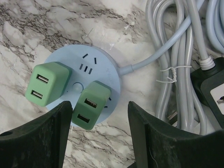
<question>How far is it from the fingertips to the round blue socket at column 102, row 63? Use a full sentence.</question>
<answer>Measured from the fingertips, the round blue socket at column 102, row 63 is 5 centimeters away.</answer>
